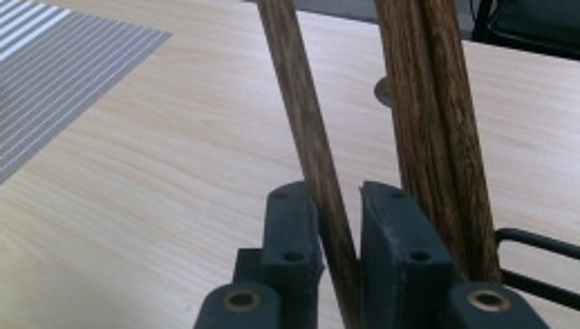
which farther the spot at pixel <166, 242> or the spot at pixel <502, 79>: the spot at pixel <502, 79>
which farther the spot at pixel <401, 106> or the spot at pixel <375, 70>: the spot at pixel <375, 70>
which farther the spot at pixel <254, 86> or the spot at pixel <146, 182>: the spot at pixel <254, 86>
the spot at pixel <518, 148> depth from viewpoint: 33.9 cm
